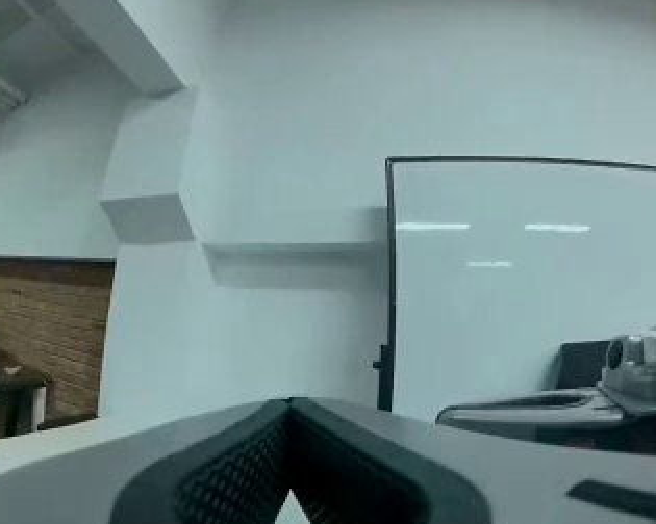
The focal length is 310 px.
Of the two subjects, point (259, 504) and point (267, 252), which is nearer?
point (259, 504)

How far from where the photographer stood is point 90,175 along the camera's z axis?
4.502ft

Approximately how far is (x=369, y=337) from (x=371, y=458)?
1.131 m

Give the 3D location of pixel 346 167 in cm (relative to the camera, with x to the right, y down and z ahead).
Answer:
(7.5, -35.7, 115.8)

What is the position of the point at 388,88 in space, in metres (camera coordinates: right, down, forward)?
(0.270, -0.727, 1.222)

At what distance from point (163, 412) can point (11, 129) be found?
2577 mm

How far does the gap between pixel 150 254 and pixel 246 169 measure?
0.531m

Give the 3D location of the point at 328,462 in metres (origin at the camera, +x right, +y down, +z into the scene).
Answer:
(0.001, 0.061, 0.087)

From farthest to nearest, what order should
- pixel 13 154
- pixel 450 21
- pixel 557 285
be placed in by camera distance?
pixel 13 154 > pixel 450 21 > pixel 557 285

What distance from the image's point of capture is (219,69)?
1361 mm

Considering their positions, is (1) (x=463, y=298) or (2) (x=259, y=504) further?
(1) (x=463, y=298)

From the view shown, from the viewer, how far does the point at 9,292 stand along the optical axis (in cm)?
144.0

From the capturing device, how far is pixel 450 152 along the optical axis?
3.696 ft

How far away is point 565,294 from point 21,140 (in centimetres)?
317.5

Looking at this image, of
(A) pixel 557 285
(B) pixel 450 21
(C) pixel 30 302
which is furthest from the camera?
(C) pixel 30 302

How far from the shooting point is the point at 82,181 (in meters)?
1.371

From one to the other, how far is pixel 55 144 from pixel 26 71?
1221mm

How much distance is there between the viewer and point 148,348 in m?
1.056

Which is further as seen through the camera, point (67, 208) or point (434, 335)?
point (67, 208)

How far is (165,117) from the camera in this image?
3.644 feet

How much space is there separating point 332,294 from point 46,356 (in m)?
1.632

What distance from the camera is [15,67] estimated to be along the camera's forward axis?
5.212ft

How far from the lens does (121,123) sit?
1142 millimetres
